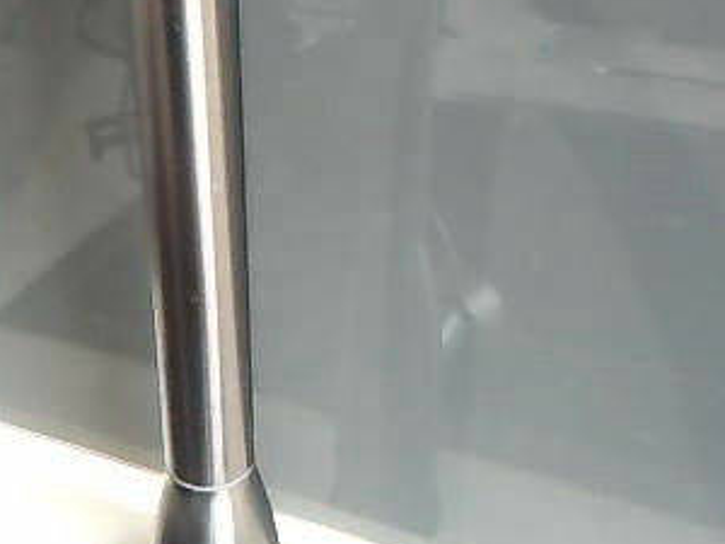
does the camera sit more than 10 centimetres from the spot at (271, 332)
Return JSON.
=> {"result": true}
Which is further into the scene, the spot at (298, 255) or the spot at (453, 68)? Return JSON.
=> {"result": "spot at (298, 255)"}
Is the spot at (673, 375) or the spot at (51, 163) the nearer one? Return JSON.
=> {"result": "spot at (673, 375)"}
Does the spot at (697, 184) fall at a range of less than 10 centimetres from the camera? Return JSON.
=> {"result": false}
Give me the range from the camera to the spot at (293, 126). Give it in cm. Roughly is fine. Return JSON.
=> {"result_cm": 32}
